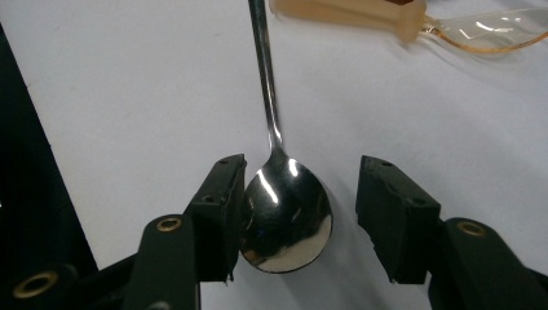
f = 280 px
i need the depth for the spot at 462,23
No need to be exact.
13 centimeters
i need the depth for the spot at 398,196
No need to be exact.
7 centimeters
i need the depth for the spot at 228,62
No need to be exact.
15 centimeters
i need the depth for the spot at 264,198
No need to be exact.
10 centimeters
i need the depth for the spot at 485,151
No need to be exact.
11 centimeters
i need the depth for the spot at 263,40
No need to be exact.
15 centimeters
